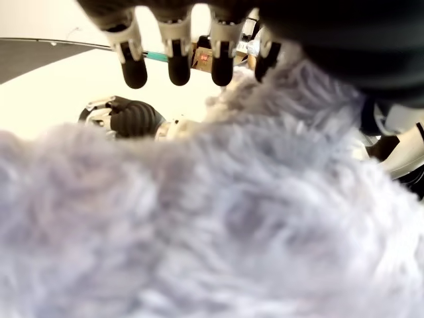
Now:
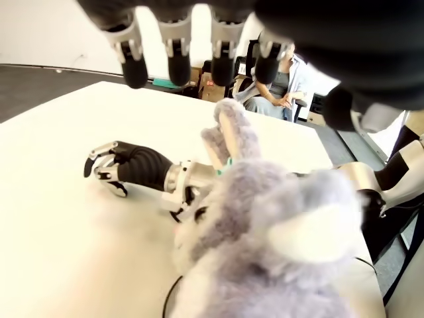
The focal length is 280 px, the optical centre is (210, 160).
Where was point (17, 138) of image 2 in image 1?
[9, 102]
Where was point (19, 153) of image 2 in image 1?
[10, 115]
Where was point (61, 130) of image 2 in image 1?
[53, 93]
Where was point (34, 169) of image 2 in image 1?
[24, 129]
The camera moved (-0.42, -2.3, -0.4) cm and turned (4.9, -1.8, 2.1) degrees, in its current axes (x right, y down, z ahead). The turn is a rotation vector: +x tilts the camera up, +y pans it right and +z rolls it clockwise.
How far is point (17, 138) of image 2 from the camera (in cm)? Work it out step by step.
Same point in image 1: (9, 102)
Lens distortion: too large to triangulate
Depth by eye ~ 46.4 cm
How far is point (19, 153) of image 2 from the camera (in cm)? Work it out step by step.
Same point in image 1: (10, 115)
Lens distortion: too large to triangulate
Depth by eye ~ 42.1 cm
